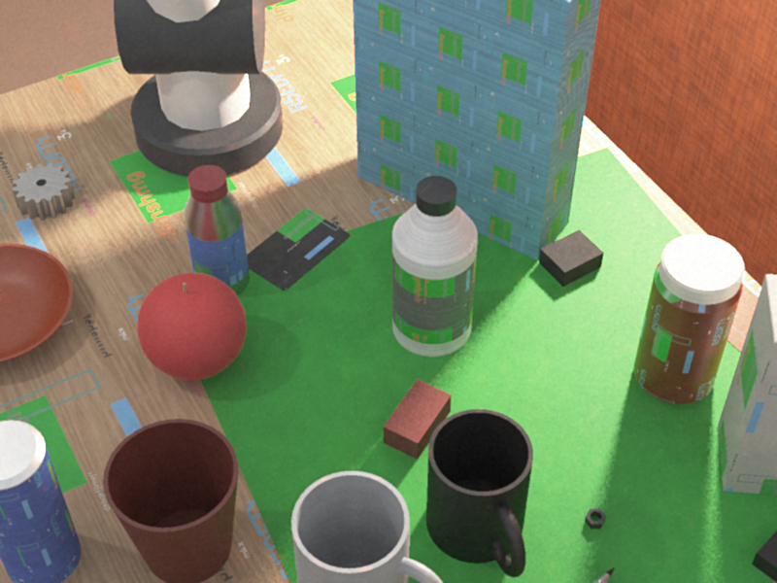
(1) Work out how far the bottle @ 216,228 is from the camera's viewpoint.
Solution: 1002 millimeters
(2) Would point 743,403 be farther from the viewpoint than the block @ 571,257? (yes/no)
Solution: no
(3) How far does point 730,349 lie from the point of view of this shot?
Solution: 1025 millimeters
(4) How far away from the viewer does point 345,35 sit?
Solution: 1305 millimeters
(5) What distance is there between the card @ 295,249 and point 345,35?
Solution: 308 millimeters
(6) The card @ 295,249 is how far from the camera?
Solution: 1100 millimeters
(7) If you stretched a string from the bottle @ 216,228 straight to point 591,523, how long would it be?
Solution: 366 millimeters
(8) I'm trying to figure out if point 382,576 or point 68,58 is closer to the camera. Which?
Solution: point 382,576
